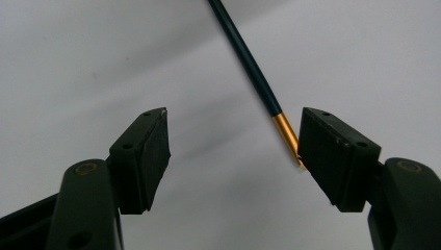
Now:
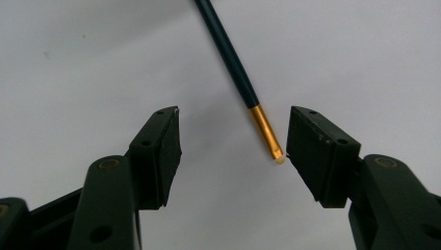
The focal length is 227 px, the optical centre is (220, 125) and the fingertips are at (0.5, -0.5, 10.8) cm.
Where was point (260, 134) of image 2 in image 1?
[285, 142]
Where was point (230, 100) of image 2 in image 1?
[251, 106]
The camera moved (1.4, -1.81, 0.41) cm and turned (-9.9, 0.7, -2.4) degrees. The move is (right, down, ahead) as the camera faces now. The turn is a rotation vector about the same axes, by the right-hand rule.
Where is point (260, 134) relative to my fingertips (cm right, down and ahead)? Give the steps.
Match in image 1: (285, 142)
Lens distortion: small
With the camera's turn undone = (285, 142) rotated by (9.9, -0.7, 2.4) degrees = (282, 105)
Disparity in y = 105 - 134 = -29 px
Pixels from centre = 105 - 125 = -20 px
Depth = (focal length × move down - pixels from centre × move ahead) / disparity = (227 × (-1.81) - (-20) × 0.41) / (-29) = (-410.87 - (-8.2)) / (-29) = -402.67 / (-29) = 13.9 cm
Right of the camera = (x - centre x) × depth / focal length = (260 - 220) × 13.9 / 227 = 2.4 cm
Down from the camera = (y - centre y) × depth / focal length = (134 - 125) × 13.9 / 227 = 0.6 cm
Offset = (right, down, depth) - fingertips = (2.4, 0.6, 13.9) - (0.5, -0.5, 10.8) = (1.9, 1.1, 3.1) cm
Is that point where the fingertips would close? no
